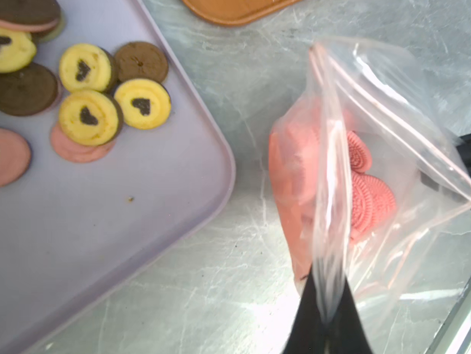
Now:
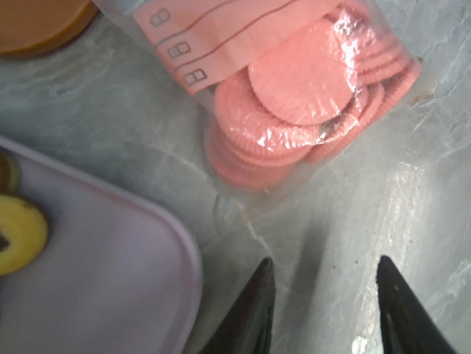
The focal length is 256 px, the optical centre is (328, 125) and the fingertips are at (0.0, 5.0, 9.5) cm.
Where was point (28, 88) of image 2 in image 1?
[193, 35]
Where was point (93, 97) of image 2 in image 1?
[223, 62]
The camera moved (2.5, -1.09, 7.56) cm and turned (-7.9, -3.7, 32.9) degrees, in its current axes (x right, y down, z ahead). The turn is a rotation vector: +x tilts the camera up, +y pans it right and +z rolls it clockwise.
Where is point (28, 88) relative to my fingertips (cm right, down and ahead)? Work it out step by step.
Match in image 1: (193, 35)
Lens distortion: small
Without the rotation = (193, 35) rotated by (7.9, 3.7, -32.9) degrees = (172, 85)
Parallax in x = 172 - 28 = 144 px
Pixels from centre = 172 - 328 = -156 px
Depth = (focal length * move right - pixels from centre * move ahead) / parallax = (256 * 2.5 - (-156) * 7.56) / 144 = (640 - (-1179.36)) / 144 = 1819.36 / 144 = 12.6 cm
Right of the camera = (x - centre x) * depth / focal length = (28 - 328) * 12.6 / 256 = -14.8 cm
Down from the camera = (y - centre y) * depth / focal length = (88 - 125) * 12.6 / 256 = -1.8 cm
Offset = (right, down, depth) - fingertips = (-14.8, -1.8, 12.6) - (0.0, 5.0, 9.5) = (-14.8, -6.8, 3.1) cm
Would closing now pinch that exact spot? no
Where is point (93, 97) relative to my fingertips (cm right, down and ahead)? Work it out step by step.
Match in image 1: (223, 62)
Lens distortion: small
Without the rotation = (223, 62) rotated by (7.9, 3.7, -32.9) degrees = (212, 91)
Parallax in x = 212 - 93 = 119 px
Pixels from centre = 212 - 328 = -116 px
Depth = (focal length * move right - pixels from centre * move ahead) / parallax = (256 * 2.5 - (-116) * 7.56) / 119 = (640 - (-876.96)) / 119 = 1516.96 / 119 = 12.7 cm
Right of the camera = (x - centre x) * depth / focal length = (93 - 328) * 12.7 / 256 = -11.7 cm
Down from the camera = (y - centre y) * depth / focal length = (97 - 125) * 12.7 / 256 = -1.4 cm
Offset = (right, down, depth) - fingertips = (-11.7, -1.4, 12.7) - (0.0, 5.0, 9.5) = (-11.7, -6.4, 3.2) cm
Would closing now pinch that exact spot? no
